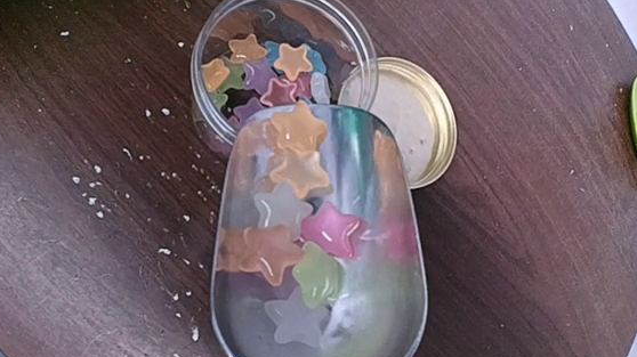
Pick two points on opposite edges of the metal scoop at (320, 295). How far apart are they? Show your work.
Real size ≈ 5.7 cm
Opposite edges: (211, 295), (426, 295)
Apparent size = 426 − 211 = 215 px
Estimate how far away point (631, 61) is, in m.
0.385
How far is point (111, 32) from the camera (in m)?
0.185
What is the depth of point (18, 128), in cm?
16.6
